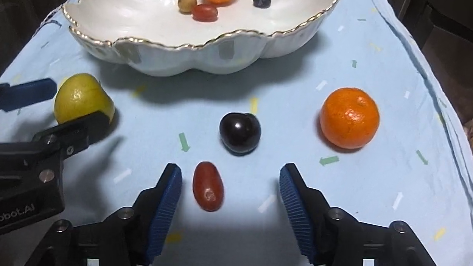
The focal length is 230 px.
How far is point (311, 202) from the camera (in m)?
0.084
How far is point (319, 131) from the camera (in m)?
0.162
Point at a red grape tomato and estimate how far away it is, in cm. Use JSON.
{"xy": [208, 186], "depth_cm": 12.3}
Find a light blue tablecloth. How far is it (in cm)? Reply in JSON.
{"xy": [378, 57], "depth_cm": 21.9}
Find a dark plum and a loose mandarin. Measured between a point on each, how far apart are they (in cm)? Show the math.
Dark plum: pixel (239, 133), depth ≈ 14.1 cm
Loose mandarin: pixel (349, 118), depth ≈ 13.5 cm
Offset in the image plane ≈ 7.0 cm
Depth offset = 14.1 - 13.5 = 0.6 cm
Distance = √(offset in the image plane² + depth offset²) = √(7.0² + 0.6²) = 7.0 cm
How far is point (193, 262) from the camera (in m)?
0.107
